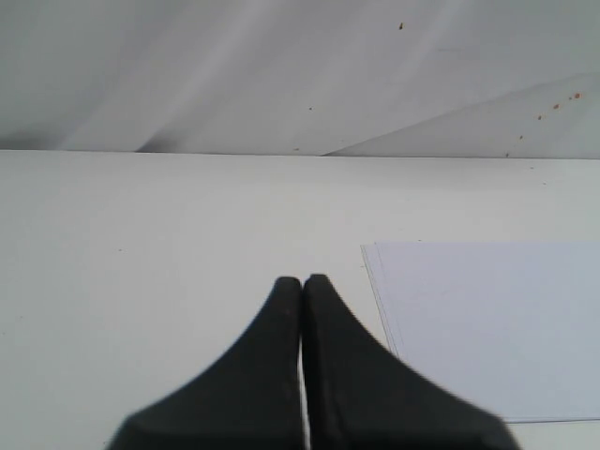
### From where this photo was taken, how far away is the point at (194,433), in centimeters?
5.1

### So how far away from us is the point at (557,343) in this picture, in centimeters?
38.5

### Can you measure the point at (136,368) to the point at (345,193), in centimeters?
34.2

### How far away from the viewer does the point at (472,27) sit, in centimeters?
61.9

